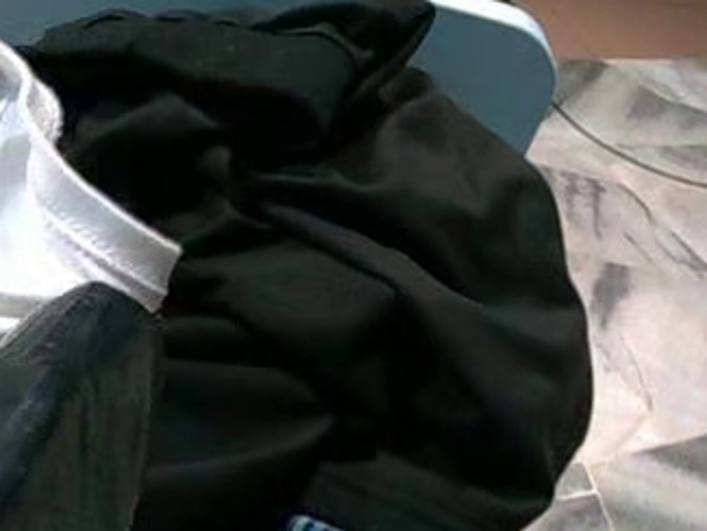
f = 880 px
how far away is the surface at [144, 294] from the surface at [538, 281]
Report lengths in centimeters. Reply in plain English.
About 17.0 centimeters.
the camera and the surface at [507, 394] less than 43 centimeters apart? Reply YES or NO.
YES
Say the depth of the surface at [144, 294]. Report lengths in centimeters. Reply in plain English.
Roughly 25.6 centimeters.
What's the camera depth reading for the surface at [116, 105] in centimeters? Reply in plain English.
I'd estimate 31.1 centimeters.
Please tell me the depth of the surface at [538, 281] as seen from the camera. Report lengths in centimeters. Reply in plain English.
It's roughly 35.9 centimeters from the lens.
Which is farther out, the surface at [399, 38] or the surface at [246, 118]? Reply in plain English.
The more distant is the surface at [399, 38].
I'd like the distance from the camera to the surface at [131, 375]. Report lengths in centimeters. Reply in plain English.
It's roughly 9.2 centimeters from the lens.
